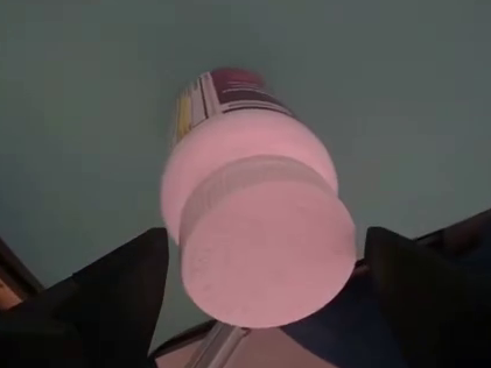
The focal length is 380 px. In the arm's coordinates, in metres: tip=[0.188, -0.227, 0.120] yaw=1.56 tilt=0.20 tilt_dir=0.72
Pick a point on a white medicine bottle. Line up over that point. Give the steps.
White medicine bottle: pixel (248, 189)
Going straight down, the gripper lands at: (266, 239)
Offset right in the image: about -0.004 m
Offset up in the image: about 0.015 m
Image right, in the arm's axes = (cos(yaw), sin(yaw)) = (cos(1.56), sin(1.56)) = (0.011, 1.000)
Image up, in the arm's axes = (-sin(yaw), cos(yaw)) = (-1.000, 0.011)
Move = offset right * image right + offset up * image up = -0.004 * (0.011, 1.000) + 0.015 * (-1.000, 0.011) = (-0.015, -0.004) m
Goal = tip + move = (0.188, -0.227) + (-0.015, -0.004) = (0.173, -0.231) m
Distance to move = sqrt((-0.015)^2 + (-0.004)^2) = 0.016 m
Already lined up (within 0.02 m)? 0.016 < 0.02, so yes
